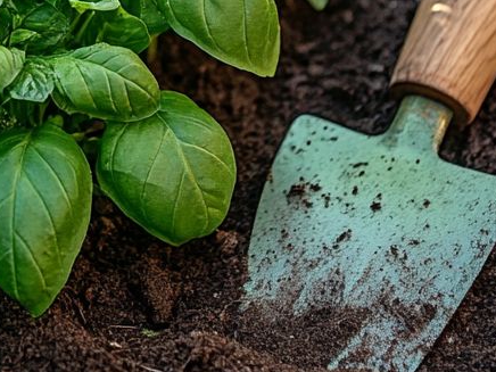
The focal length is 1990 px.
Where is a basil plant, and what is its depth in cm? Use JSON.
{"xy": [46, 69], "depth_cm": 62.1}
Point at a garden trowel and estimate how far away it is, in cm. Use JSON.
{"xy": [463, 31], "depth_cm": 70.1}
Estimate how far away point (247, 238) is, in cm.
67.5
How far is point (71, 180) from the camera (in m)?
0.618
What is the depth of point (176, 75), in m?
0.726
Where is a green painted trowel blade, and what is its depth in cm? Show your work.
Position in the image: (373, 234)
Opposite edges: (306, 323), (448, 110)
Apparent size = √((448 − 306)² + (323 − 110)²) = 256 px
Physical size ≈ 8.6 cm
Distance = focal length × physical size / apparent size = 1990 × 8.6 / 256 = 66.9 cm
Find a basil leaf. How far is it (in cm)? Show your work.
Position in the image: (29, 211)
Opposite edges: (29, 132), (29, 311)
Apparent size = 311 − 132 = 179 px
Physical size ≈ 5.5 cm
Distance = focal length × physical size / apparent size = 1990 × 5.5 / 179 = 61.1 cm
